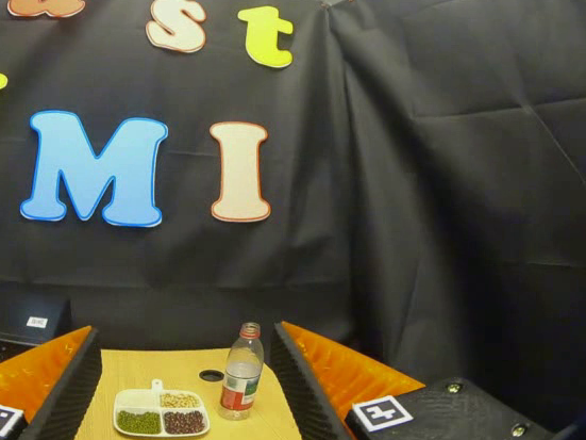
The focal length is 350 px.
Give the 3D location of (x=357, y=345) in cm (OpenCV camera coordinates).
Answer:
(21.6, 41.4, 94.9)

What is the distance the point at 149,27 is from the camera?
711 millimetres

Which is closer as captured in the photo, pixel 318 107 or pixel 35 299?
pixel 35 299

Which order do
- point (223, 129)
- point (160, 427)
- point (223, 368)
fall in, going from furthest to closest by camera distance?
point (223, 129) > point (223, 368) > point (160, 427)

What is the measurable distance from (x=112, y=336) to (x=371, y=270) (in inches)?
26.87

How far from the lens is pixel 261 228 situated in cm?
85.3

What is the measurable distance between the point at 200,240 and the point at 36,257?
0.377 metres

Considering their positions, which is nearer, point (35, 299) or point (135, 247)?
point (35, 299)

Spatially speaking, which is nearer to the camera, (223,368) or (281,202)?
(223,368)

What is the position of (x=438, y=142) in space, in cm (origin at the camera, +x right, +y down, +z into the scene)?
(40.2, -21.2, 83.7)

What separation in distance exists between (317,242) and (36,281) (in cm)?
71.0

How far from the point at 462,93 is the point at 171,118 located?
0.772 metres

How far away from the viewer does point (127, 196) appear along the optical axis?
0.679 m

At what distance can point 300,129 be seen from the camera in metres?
0.931

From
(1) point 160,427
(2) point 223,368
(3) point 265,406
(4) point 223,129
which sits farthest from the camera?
(4) point 223,129

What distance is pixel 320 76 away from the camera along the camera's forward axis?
99.9 cm

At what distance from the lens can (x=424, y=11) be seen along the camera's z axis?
33.41 inches

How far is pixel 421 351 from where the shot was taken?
83.5 centimetres

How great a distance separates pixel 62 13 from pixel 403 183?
41.72 inches

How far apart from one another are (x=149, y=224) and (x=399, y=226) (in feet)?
2.108

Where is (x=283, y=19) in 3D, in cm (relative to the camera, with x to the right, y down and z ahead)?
(2.0, -73.5, 96.0)

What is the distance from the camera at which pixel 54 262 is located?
594 millimetres

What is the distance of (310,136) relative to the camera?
3.138 feet
